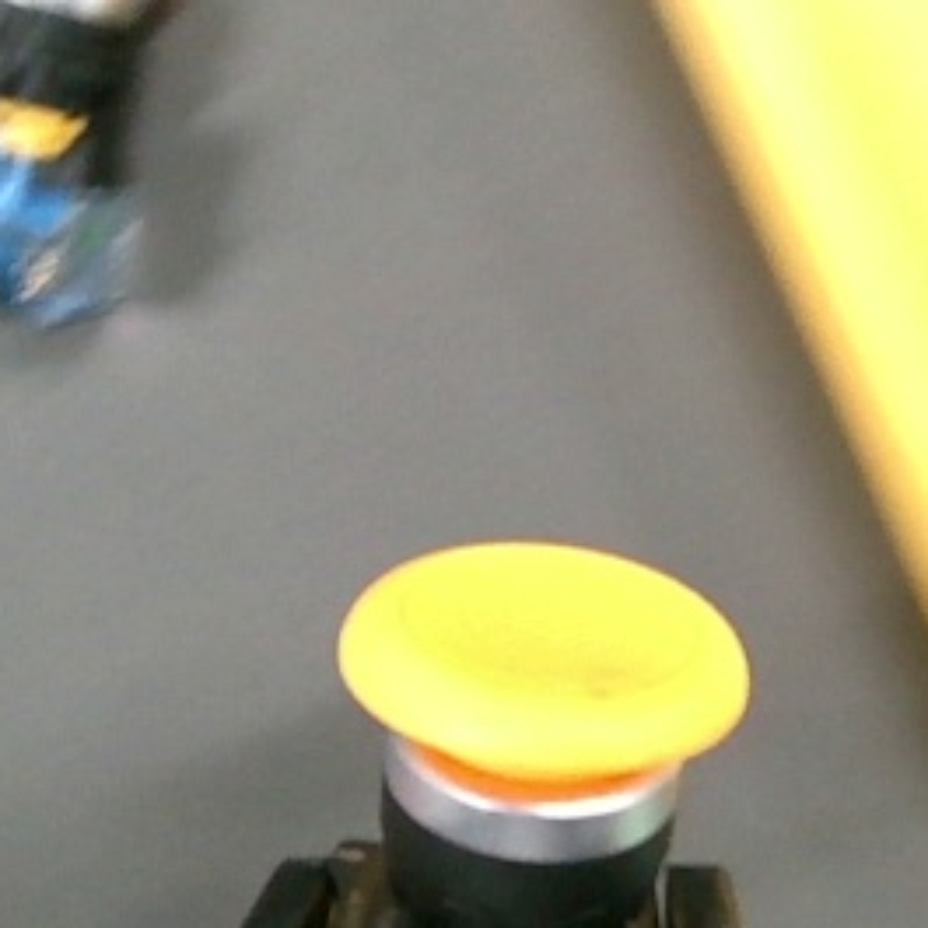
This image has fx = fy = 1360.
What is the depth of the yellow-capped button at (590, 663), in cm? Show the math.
Physical span ≈ 3.8 cm
Endpoints: (341, 663), (744, 663)
Span in pixels = 744 - 341 = 403 px
Depth = focal length * physical span / span in pixels = 1360 * 3.8 / 403 = 12.8 cm
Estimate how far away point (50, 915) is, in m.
0.314
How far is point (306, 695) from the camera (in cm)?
30.3
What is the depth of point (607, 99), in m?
0.276
